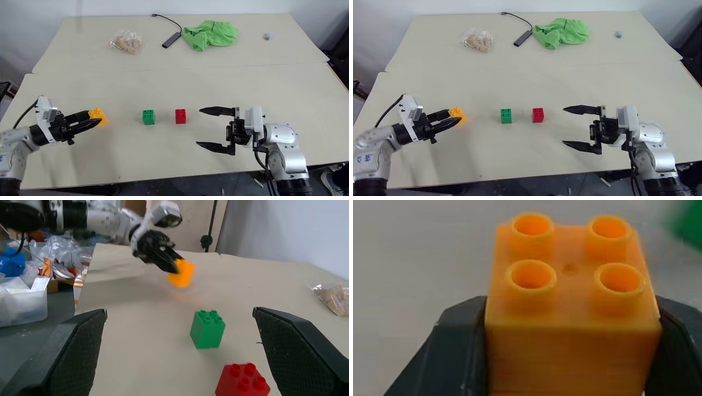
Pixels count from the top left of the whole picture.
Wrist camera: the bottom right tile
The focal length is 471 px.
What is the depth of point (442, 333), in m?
0.079
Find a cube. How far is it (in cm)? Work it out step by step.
Location: (570, 340)
Endpoints: (486, 325), (660, 330)
Size in the image = √((660 − 486)² + (330 − 325)²) = 174 px
Real size ≈ 3.1 cm
Distance from the camera = focal length × real size / size in the image = 471 × 3.1 / 174 = 8.4 cm
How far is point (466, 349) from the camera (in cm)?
7.5
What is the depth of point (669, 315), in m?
0.083
